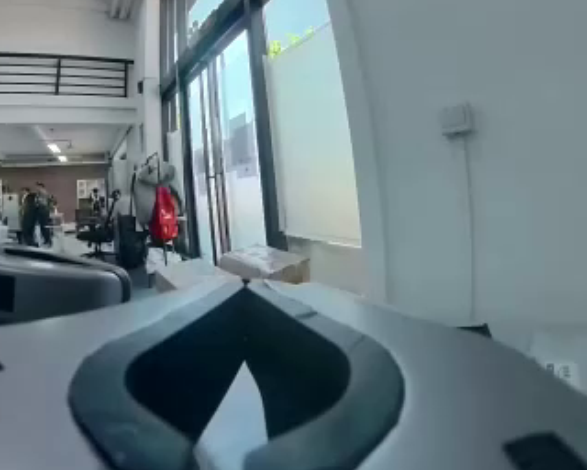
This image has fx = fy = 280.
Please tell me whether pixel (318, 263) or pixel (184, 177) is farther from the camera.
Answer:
pixel (184, 177)
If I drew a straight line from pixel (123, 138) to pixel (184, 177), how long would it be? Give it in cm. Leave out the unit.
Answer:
267
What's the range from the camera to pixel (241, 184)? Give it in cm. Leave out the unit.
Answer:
226
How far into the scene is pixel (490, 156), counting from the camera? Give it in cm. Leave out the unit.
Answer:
68
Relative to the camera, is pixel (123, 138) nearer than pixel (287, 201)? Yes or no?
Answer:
No.
